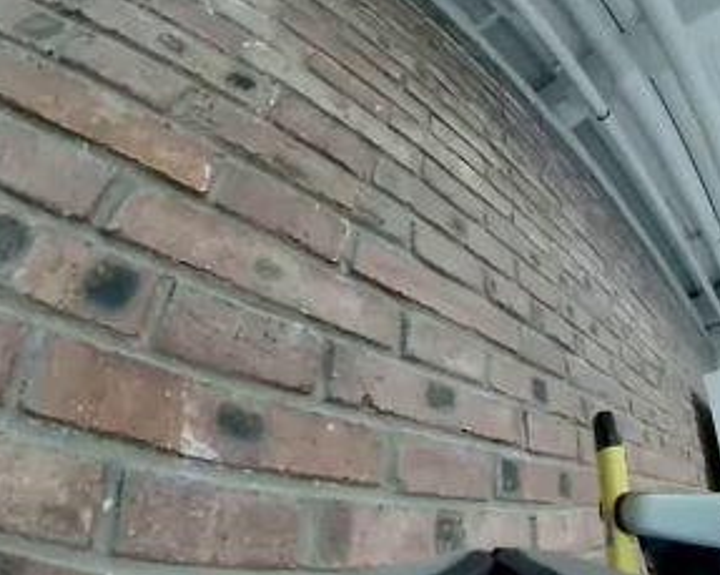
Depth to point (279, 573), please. Approximately 20.3 cm
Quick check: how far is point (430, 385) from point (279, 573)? Approximately 19.9 cm
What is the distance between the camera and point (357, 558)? Approximately 22.8 cm
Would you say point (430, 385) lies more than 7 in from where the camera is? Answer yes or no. Yes
